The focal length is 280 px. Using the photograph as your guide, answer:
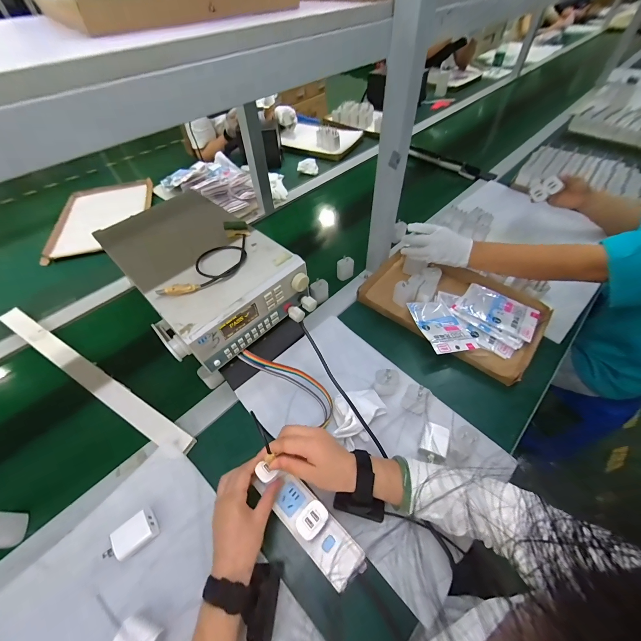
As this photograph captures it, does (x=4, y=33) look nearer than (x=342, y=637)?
No

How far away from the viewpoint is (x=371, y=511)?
38.6 centimetres

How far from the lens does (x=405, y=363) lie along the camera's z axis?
65.5 centimetres

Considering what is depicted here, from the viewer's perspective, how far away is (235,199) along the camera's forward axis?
898 millimetres

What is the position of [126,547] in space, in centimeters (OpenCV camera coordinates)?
(-26.2, 30.7, 37.9)

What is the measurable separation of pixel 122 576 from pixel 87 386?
1.073 ft

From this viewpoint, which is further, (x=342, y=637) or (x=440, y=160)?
(x=440, y=160)

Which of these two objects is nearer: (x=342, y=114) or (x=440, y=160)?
(x=440, y=160)

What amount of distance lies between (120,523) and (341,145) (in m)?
1.291

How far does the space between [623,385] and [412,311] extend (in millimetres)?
591

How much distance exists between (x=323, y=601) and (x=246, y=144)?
3.103 feet

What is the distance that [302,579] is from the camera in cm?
37.1

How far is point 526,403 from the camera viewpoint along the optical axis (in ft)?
1.599

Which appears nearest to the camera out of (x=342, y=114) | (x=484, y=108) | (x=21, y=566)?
(x=21, y=566)

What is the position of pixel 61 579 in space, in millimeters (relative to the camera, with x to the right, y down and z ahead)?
(-329, 328, 356)

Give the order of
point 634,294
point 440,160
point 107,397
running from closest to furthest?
point 107,397, point 634,294, point 440,160

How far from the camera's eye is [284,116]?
1.173m

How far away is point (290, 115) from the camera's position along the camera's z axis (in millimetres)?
1168

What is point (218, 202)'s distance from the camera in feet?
2.852

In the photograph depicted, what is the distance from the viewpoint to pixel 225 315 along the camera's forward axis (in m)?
0.398

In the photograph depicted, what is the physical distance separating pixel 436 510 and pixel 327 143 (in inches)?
48.16

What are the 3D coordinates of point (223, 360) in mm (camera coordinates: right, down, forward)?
(-150, 62, 435)

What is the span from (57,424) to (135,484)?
332 mm
